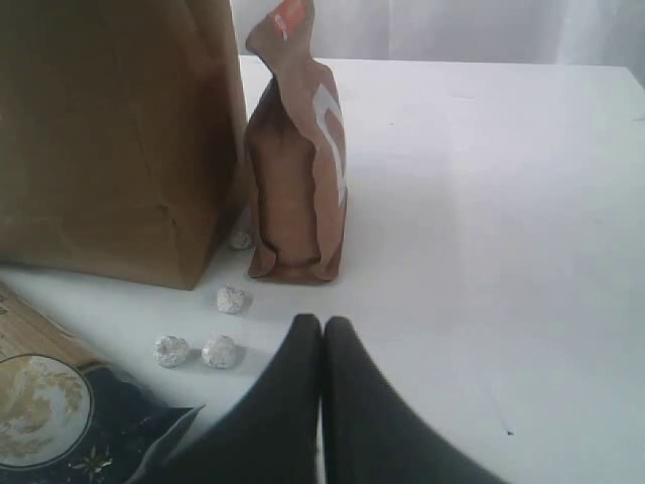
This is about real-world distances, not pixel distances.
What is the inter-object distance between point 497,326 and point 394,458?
291mm

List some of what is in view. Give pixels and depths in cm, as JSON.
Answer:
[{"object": "pouch", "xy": [296, 172], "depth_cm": 30.3}]

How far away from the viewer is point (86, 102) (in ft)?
0.930

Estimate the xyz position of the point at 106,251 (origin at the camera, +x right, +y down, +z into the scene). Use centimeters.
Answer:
(-16.0, 2.4, 37.1)

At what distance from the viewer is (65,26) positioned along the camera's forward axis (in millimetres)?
256

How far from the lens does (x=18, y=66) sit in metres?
0.275

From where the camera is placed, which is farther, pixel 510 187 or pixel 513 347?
pixel 510 187

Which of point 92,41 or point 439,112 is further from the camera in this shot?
point 439,112

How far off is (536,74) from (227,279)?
0.523m

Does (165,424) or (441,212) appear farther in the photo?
(441,212)

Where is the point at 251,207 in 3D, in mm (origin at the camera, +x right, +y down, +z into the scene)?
(-47, -8, 332)

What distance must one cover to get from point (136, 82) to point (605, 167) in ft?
1.395

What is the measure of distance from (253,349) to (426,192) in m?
0.227

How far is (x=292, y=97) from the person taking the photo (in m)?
0.273

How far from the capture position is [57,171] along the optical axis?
0.323m

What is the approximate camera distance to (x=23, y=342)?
0.301 meters

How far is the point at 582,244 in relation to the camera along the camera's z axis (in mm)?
392

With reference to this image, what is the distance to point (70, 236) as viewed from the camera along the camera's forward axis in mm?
366
